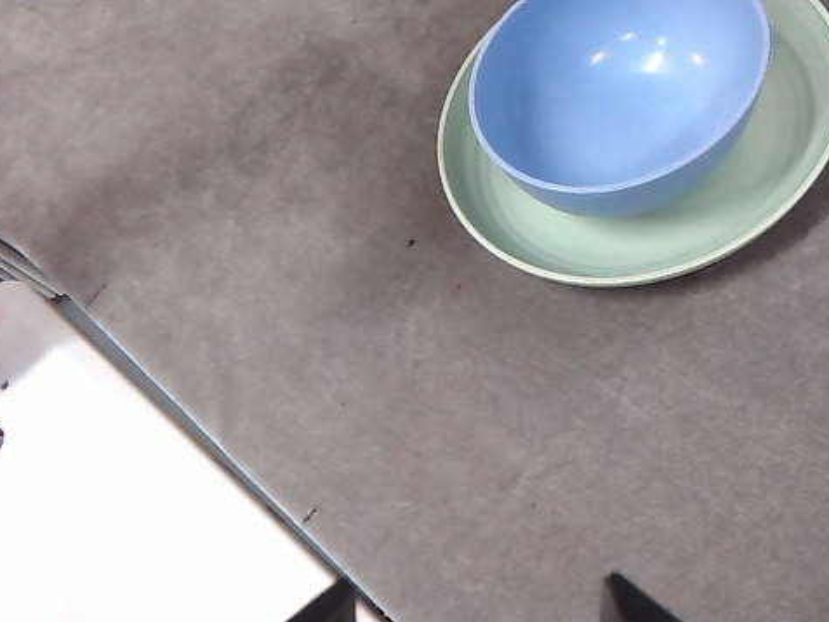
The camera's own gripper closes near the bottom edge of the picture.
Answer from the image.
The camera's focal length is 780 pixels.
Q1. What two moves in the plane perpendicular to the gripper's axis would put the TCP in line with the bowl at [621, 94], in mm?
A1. 76 mm right / 79 mm up

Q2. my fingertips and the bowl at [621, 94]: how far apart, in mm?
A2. approximately 357 mm

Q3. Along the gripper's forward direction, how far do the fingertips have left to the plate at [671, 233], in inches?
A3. approximately 11.2 in

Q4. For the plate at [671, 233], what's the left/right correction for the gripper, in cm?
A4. 9.6 cm right

